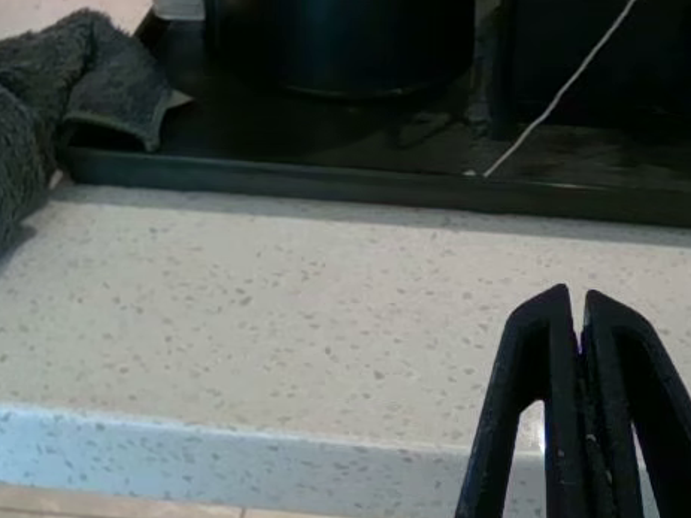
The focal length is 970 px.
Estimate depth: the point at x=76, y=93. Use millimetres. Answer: around 436 millimetres
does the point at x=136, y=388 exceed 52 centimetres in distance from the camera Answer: no
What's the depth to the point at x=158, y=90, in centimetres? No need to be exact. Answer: around 45 centimetres
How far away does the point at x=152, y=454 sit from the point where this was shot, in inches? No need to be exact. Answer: around 13 inches
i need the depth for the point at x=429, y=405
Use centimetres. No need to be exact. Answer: around 32 centimetres
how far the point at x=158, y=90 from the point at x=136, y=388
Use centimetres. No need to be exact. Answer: around 16 centimetres
